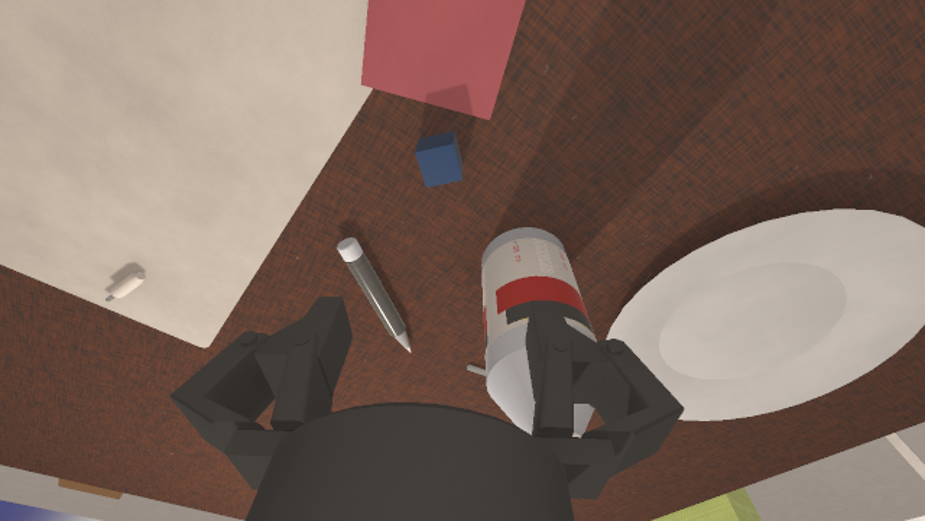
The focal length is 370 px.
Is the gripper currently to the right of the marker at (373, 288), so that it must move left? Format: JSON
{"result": true}
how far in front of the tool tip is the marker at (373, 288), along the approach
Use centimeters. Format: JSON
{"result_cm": 14.3}
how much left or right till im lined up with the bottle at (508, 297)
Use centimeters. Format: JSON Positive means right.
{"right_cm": 3.5}
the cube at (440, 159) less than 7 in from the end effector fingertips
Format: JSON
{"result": true}
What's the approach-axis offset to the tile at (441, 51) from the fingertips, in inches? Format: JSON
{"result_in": 6.1}
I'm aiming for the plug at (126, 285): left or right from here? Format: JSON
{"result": "left"}
